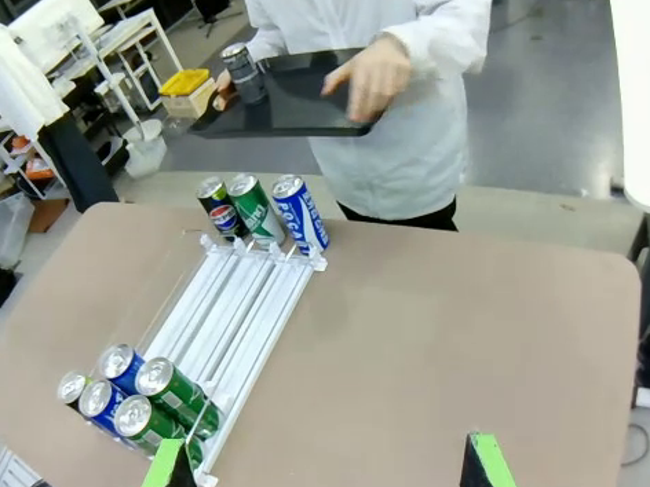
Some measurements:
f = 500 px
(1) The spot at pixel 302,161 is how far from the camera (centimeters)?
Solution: Looks like 260.0 cm.
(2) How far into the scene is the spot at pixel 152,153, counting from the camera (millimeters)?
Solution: About 3001 mm from the camera.
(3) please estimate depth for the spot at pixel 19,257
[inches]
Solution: 113.9 in or so.
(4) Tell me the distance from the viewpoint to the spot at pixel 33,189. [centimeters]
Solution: 313.4 cm or so.
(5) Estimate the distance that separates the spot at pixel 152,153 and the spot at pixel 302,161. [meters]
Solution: Best guess: 1.061 m.
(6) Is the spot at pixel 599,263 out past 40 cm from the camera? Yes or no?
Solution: yes
